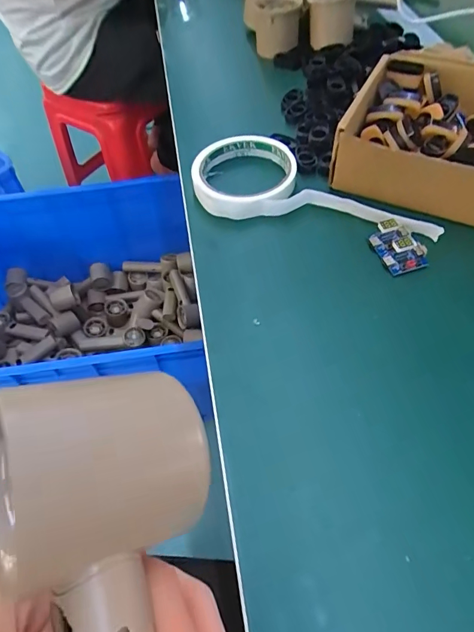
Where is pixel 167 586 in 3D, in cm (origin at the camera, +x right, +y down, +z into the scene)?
(-2.3, 8.8, 13.9)

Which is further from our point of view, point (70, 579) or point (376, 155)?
point (376, 155)

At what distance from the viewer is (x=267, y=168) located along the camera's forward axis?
0.42 metres

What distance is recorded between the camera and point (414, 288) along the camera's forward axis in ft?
1.02

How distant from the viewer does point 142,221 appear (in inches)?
39.97

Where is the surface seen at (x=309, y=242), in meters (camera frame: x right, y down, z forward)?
(0.059, -0.060, 0.347)

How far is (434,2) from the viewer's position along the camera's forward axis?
2.172ft

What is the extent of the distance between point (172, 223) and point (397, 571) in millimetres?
921

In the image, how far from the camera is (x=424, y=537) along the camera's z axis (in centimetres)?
22.1

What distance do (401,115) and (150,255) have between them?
2.685ft

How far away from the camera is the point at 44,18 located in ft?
2.52

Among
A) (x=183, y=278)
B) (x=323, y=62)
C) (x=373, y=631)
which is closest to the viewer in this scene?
(x=373, y=631)

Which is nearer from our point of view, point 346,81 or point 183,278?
point 346,81

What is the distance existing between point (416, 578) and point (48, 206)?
3.322 ft

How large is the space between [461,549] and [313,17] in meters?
0.55

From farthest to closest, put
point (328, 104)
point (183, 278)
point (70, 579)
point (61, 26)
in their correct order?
point (183, 278), point (61, 26), point (328, 104), point (70, 579)

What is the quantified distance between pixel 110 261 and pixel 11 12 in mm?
544

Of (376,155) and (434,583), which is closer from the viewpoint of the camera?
(434,583)

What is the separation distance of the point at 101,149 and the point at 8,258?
0.38m

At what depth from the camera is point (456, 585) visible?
20.7 centimetres

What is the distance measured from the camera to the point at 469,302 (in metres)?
0.30

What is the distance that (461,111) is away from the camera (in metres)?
0.39

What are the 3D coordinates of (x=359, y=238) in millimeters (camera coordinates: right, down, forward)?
(98, -62, 340)
